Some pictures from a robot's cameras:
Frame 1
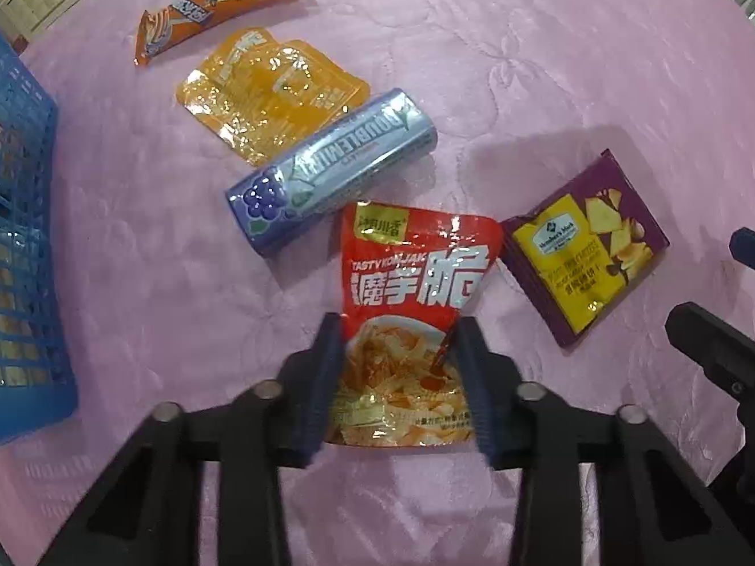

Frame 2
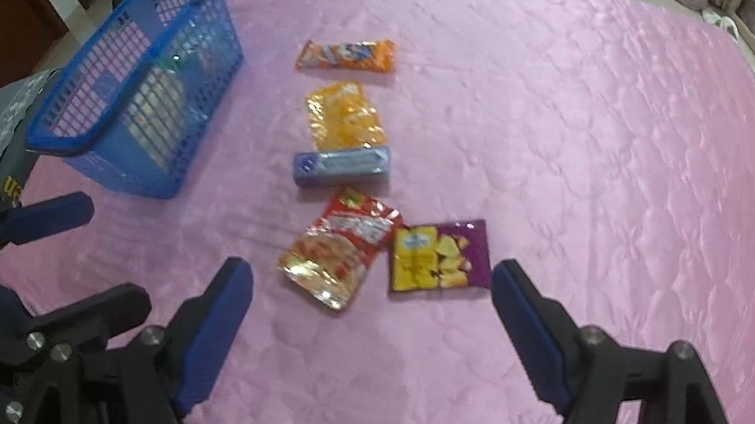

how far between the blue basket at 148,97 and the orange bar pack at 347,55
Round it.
approx. 20 cm
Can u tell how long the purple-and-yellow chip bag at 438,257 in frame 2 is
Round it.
approx. 7 cm
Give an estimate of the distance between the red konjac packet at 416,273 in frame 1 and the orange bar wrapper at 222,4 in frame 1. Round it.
approx. 16 cm
